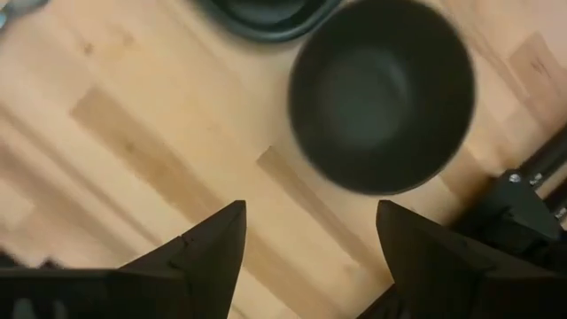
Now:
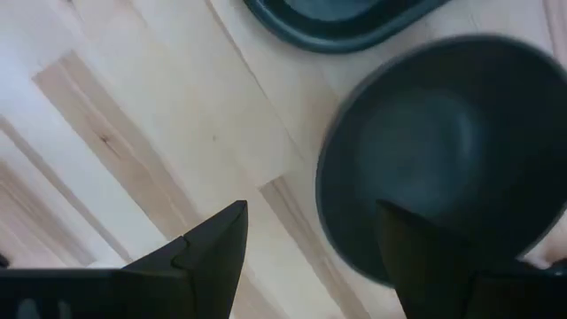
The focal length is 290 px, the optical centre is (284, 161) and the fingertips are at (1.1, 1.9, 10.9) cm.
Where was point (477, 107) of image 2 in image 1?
[401, 55]
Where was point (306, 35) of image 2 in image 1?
[264, 32]
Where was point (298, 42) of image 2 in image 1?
[259, 39]
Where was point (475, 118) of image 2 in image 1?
[402, 64]
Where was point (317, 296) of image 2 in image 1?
[327, 248]
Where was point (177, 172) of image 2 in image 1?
[189, 162]
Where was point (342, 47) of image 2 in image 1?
[290, 34]
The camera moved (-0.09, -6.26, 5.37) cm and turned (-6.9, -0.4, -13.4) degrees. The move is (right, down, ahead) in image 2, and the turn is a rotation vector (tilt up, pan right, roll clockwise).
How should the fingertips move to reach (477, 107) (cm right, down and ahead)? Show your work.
Match in image 1: (401, 55)
Lens distortion: small
Corrected for the turn = (401, 55) rotated by (6.9, 0.4, 13.4) degrees = (436, 46)
Shift in y = 46 − 107 = -61 px
Pixels from centre = 46 − 161 = -115 px
Depth = (focal length × move down − pixels from centre × move ahead) / shift = (290 × (-6.26) − (-115) × 5.37) / (-61) = (-1815.4 − (-617.55)) / (-61) = -1197.85 / (-61) = 19.6 cm
Right of the camera ≈ 13.2 cm
Down from the camera ≈ -3.7 cm
Offset = (right, down, depth) − fingertips = (13.2, -3.7, 19.6) − (1.1, 1.9, 10.9) = (12.1, -5.6, 8.7) cm
Would closing now pinch that exact spot? no
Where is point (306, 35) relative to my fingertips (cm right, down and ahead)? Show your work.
Match in image 1: (264, 32)
Lens distortion: small
Corrected for the turn = (264, 32) rotated by (6.9, 0.4, 13.4) degrees = (301, -13)
Shift in y = -13 − 35 = -48 px
Pixels from centre = -13 − 161 = -174 px
Depth = (focal length × move down − pixels from centre × move ahead) / shift = (290 × (-6.26) − (-174) × 5.37) / (-48) = (-1815.4 − (-934.38)) / (-48) = -881.02 / (-48) = 18.4 cm
Right of the camera = (x − centre x) × depth / focal length = (306 − 284) × 18.4 / 290 = 1.4 cm
Down from the camera = (y − centre y) × depth / focal length = (35 − 161) × 18.4 / 290 = -8.0 cm
Offset = (right, down, depth) − fingertips = (1.4, -8.0, 18.4) − (1.1, 1.9, 10.9) = (0.3, -9.9, 7.5) cm
Would closing now pinch that exact spot? no
